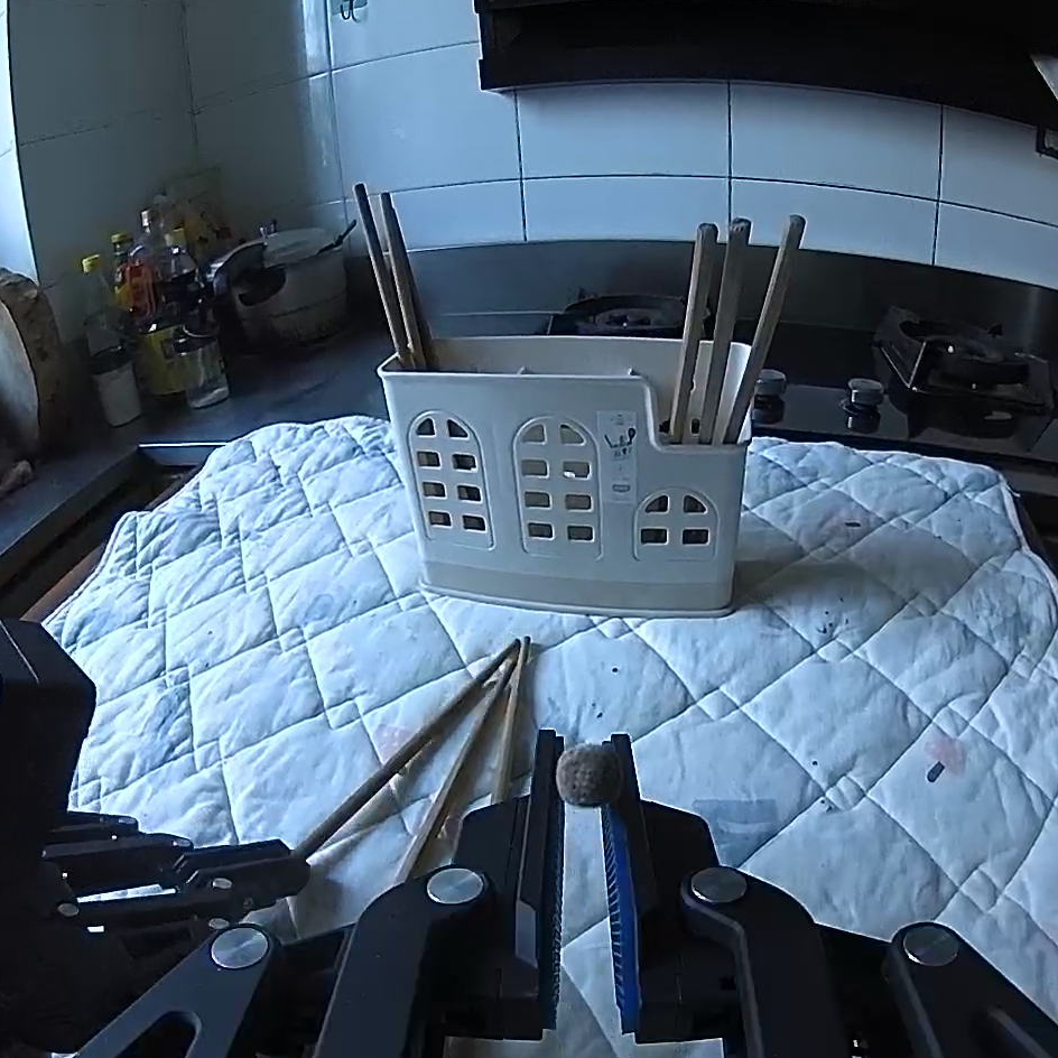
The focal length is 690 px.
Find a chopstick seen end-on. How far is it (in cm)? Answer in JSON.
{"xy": [587, 775], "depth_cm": 10.5}
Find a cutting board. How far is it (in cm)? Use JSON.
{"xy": [5, 346], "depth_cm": 63.6}
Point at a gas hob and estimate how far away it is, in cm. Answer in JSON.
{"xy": [935, 391], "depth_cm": 71.5}
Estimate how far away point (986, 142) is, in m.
0.744
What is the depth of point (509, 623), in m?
0.392
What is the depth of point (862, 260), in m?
0.896
